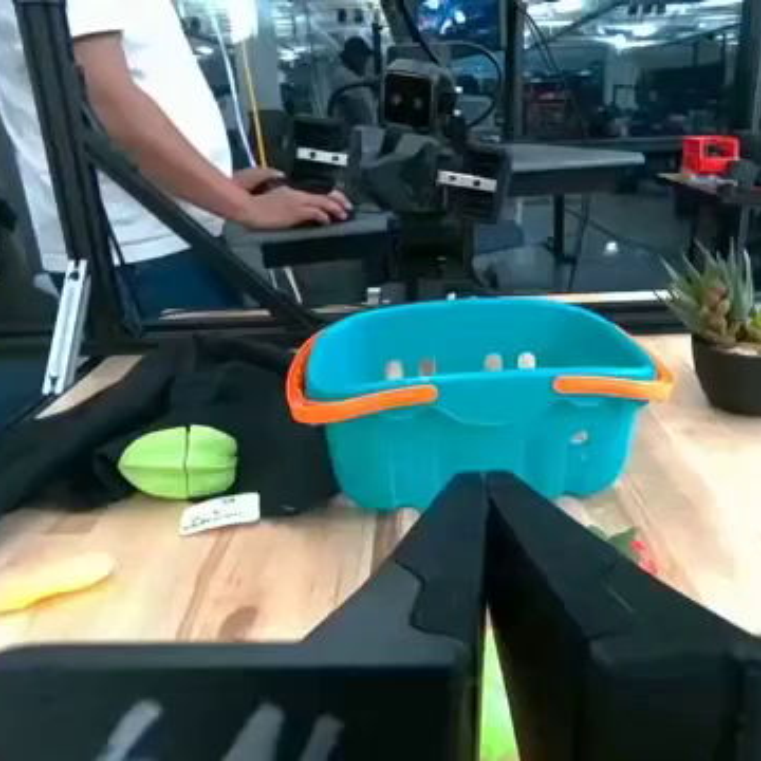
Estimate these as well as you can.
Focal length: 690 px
Q: Forward gap along the gripper's axis between gripper tips and the white tag at (x=227, y=510)?
A: around 29.2cm
Q: Should you shift left or right to be lined up with the white tag at (x=227, y=510)?
A: left
Q: Does the hand have to go higher or lower in its camera image to point at the white tag at (x=227, y=510)?
A: down
